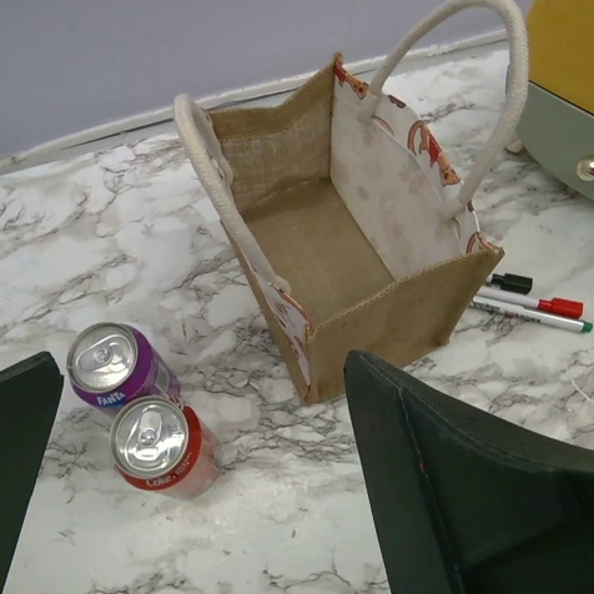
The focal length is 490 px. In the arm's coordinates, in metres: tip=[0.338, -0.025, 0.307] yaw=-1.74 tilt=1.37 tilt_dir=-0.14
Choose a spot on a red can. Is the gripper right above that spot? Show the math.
Red can: at (164, 447)
Spot straight below the gripper: (268, 489)
Offset right in the image ≈ -0.059 m
Offset up in the image ≈ 0.013 m
Image right, in the arm's axes = (cos(yaw), sin(yaw)) = (cos(-1.74), sin(-1.74)) = (-0.168, -0.986)
Image up, in the arm's axes = (-sin(yaw), cos(yaw)) = (0.986, -0.168)
Move = offset right * image right + offset up * image up = -0.059 * (-0.168, -0.986) + 0.013 * (0.986, -0.168) = (0.023, 0.056) m
New position = tip + move = (0.338, -0.025) + (0.023, 0.056) = (0.361, 0.031) m
Length of the move = sqrt(0.023^2 + 0.056^2) = 0.061 m
Lined up (within 0.02 m)? 0.061 >= 0.02, so no
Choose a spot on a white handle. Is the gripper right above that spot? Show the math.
White handle: at (194, 126)
Spot straight below the gripper: (268, 489)
Offset right in the image ≈ -0.013 m
Offset up in the image ≈ 0.146 m
Image right, in the arm's axes = (cos(yaw), sin(yaw)) = (cos(-1.74), sin(-1.74)) = (-0.168, -0.986)
Image up, in the arm's axes = (-sin(yaw), cos(yaw)) = (0.986, -0.168)
Move = offset right * image right + offset up * image up = -0.013 * (-0.168, -0.986) + 0.146 * (0.986, -0.168) = (0.146, -0.012) m
New position = tip + move = (0.338, -0.025) + (0.146, -0.012) = (0.484, -0.037) m
Length of the move = sqrt(0.146^2 + (-0.012)^2) = 0.146 m
Lined up (within 0.02 m)? 0.146 >= 0.02, so no
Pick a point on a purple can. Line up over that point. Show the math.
Purple can: at (116, 368)
Spot straight below the gripper: (268, 489)
Offset right in the image ≈ -0.096 m
Offset up in the image ≈ 0.069 m
Image right, in the arm's axes = (cos(yaw), sin(yaw)) = (cos(-1.74), sin(-1.74)) = (-0.168, -0.986)
Image up, in the arm's axes = (-sin(yaw), cos(yaw)) = (0.986, -0.168)
Move = offset right * image right + offset up * image up = -0.096 * (-0.168, -0.986) + 0.069 * (0.986, -0.168) = (0.084, 0.083) m
New position = tip + move = (0.338, -0.025) + (0.084, 0.083) = (0.422, 0.058) m
Length of the move = sqrt(0.084^2 + 0.083^2) = 0.118 m
Lined up to begin with (within 0.02 m)? 0.118 >= 0.02, so no
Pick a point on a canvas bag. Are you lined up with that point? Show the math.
Canvas bag: at (341, 201)
Spot straight below the gripper: (268, 489)
Offset right in the image ≈ 0.092 m
Offset up in the image ≈ 0.277 m
Image right, in the arm's axes = (cos(yaw), sin(yaw)) = (cos(-1.74), sin(-1.74)) = (-0.168, -0.986)
Image up, in the arm's axes = (-sin(yaw), cos(yaw)) = (0.986, -0.168)
Move = offset right * image right + offset up * image up = 0.092 * (-0.168, -0.986) + 0.277 * (0.986, -0.168) = (0.258, -0.137) m
New position = tip + move = (0.338, -0.025) + (0.258, -0.137) = (0.596, -0.162) m
Length of the move = sqrt(0.258^2 + (-0.137)^2) = 0.292 m
Lined up (within 0.02 m)? 0.292 >= 0.02, so no
